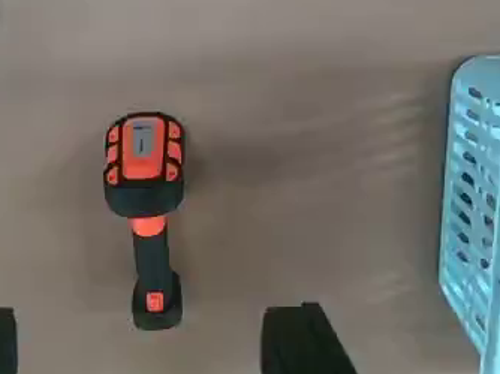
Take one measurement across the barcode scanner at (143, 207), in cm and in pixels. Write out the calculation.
Real span ≈ 20.1 cm
Edge pixels: (141, 328), (145, 112)
Span in the image = √((145 - 141)² + (328 - 112)²) = 216 px
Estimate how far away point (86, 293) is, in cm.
61.0
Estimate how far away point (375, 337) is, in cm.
62.3
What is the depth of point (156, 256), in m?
0.52
